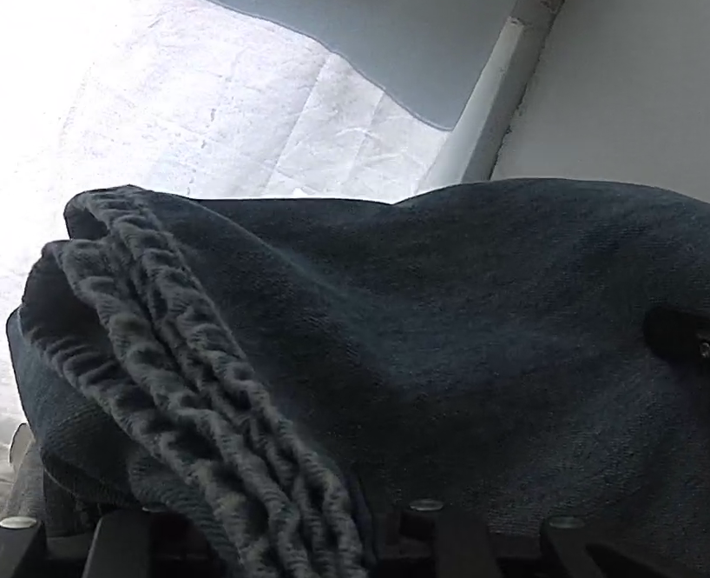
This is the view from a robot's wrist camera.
What's the range from the camera to the point at column 526, row 131, in metres? Looks like 0.491m.
Distance of the point at column 130, row 67 relative to the point at column 411, row 131, in metres? About 0.193m apart.
Camera-to-point at column 85, row 56 range, in metres? The camera is 0.352m from the point at column 85, row 56.
